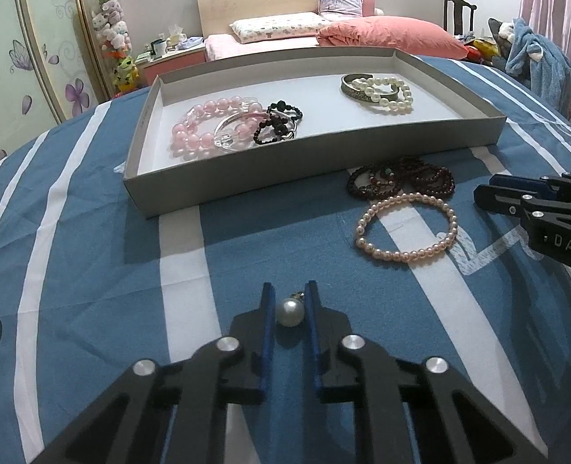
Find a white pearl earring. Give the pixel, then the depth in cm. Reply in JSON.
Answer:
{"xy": [290, 312], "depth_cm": 11.6}

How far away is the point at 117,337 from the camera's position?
0.377ft

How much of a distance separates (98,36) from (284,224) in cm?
213.3

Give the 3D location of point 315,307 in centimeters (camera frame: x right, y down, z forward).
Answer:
(1.1, 2.8, 9.9)

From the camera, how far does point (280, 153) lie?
153 mm

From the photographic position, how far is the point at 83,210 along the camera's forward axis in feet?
0.568

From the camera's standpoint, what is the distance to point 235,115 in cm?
22.6

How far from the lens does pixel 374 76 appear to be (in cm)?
29.9

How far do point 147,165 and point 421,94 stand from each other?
0.988ft

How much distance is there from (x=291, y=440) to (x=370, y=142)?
0.171 meters

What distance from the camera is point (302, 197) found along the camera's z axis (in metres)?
0.168

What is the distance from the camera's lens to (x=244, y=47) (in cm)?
133.4

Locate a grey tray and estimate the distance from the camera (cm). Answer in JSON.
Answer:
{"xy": [317, 166], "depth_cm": 17.0}

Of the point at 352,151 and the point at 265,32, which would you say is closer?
the point at 352,151

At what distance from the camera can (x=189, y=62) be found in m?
1.494

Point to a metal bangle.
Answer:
[379, 90]

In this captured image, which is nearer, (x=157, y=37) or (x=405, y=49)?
(x=405, y=49)

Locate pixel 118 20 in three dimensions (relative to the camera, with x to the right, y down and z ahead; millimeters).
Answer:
(-1149, -1423, 1160)

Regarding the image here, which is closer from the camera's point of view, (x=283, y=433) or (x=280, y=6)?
(x=283, y=433)

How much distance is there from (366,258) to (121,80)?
2125 mm
